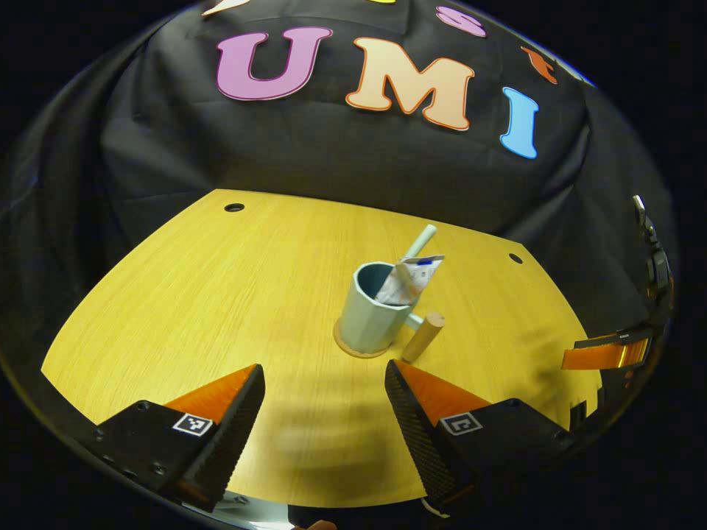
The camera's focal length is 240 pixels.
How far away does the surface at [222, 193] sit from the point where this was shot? ~61.5 cm
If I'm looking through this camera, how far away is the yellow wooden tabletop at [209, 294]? ~29.9 cm
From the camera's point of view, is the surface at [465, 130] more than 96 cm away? no
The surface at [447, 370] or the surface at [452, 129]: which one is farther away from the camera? the surface at [452, 129]
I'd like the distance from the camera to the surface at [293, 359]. ~25.1 cm
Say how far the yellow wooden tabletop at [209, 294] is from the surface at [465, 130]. ~69.6 cm
